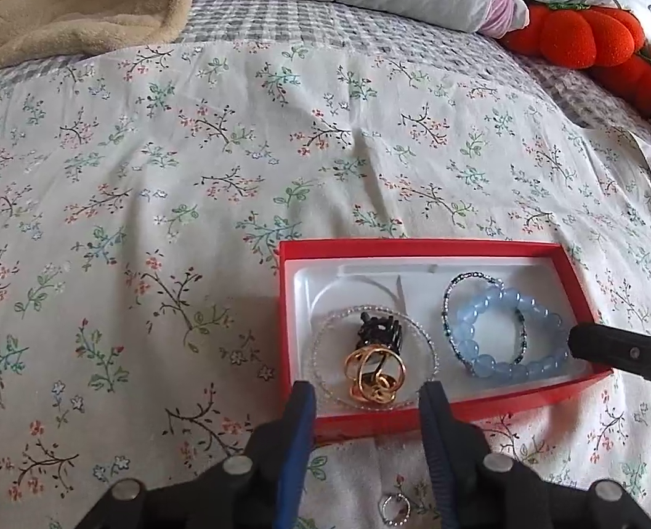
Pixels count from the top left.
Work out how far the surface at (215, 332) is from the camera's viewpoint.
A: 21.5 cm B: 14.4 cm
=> A: 21.5 cm
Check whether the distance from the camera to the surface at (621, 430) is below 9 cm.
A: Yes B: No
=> B: No
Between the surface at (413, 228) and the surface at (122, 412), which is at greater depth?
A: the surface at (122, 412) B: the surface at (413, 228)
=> B: the surface at (413, 228)
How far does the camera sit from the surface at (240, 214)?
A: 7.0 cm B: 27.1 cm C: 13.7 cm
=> B: 27.1 cm
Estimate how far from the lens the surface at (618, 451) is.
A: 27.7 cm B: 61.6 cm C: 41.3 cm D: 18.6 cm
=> D: 18.6 cm
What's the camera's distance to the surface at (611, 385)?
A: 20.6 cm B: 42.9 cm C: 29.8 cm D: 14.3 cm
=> A: 20.6 cm
